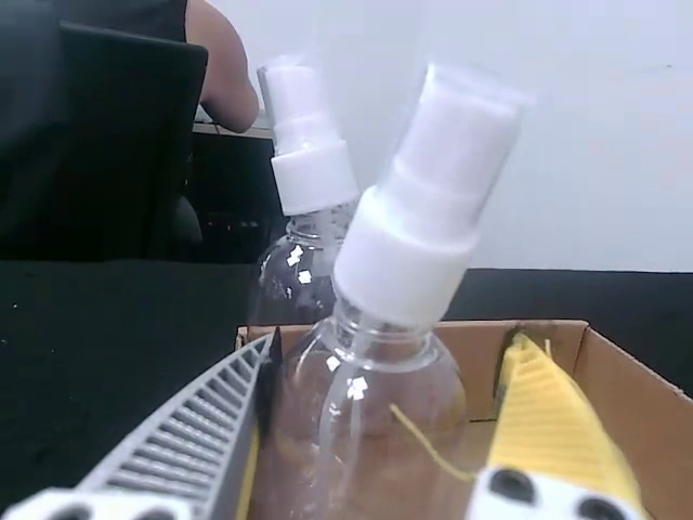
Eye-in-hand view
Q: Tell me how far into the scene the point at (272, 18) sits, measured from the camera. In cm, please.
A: 126.4 centimeters
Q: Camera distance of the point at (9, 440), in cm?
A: 26.7 centimeters
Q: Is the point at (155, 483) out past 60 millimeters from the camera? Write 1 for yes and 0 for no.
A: 1
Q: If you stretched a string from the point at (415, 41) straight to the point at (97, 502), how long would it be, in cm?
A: 129.8 centimeters
